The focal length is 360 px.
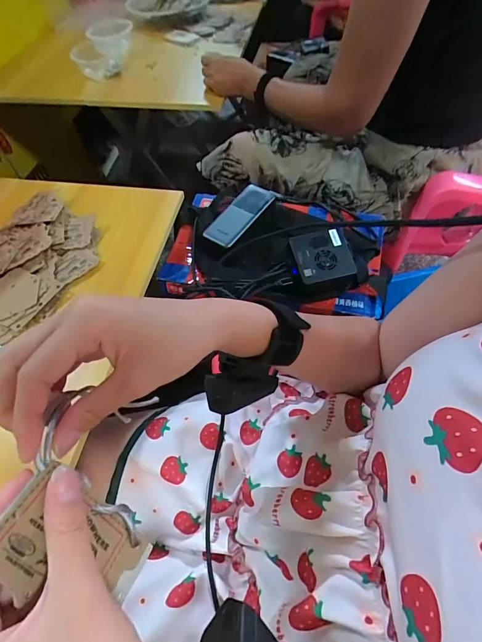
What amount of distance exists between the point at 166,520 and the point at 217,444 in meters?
0.105

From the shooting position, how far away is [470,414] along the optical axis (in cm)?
18.6

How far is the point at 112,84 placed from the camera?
0.877 metres

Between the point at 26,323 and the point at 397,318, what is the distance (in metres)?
0.426

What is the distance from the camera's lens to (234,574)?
37.0 cm

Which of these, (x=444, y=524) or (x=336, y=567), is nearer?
(x=444, y=524)

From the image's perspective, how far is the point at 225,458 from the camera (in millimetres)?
416

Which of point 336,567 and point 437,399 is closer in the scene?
point 437,399

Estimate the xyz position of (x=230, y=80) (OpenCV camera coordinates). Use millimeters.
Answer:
(-21, -499, 738)

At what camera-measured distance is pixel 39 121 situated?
1243 mm

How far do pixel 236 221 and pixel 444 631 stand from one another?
50.0cm

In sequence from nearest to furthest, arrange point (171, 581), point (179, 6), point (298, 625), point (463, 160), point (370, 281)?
point (298, 625) → point (171, 581) → point (370, 281) → point (463, 160) → point (179, 6)

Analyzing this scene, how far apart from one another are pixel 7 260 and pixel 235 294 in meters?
0.315

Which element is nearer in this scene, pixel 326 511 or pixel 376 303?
pixel 326 511

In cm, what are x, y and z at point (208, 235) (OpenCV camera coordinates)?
(-4.9, -13.1, 54.1)

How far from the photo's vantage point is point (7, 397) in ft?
0.604

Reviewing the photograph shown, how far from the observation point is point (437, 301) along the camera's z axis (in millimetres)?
281

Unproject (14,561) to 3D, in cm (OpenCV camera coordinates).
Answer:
(-10.2, 10.9, 16.1)

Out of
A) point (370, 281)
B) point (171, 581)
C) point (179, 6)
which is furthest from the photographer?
point (179, 6)

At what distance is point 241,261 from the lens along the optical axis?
56.9 cm

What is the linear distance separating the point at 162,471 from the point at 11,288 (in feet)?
1.011

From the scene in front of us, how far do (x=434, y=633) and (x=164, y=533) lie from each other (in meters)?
0.324

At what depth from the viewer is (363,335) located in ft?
1.092
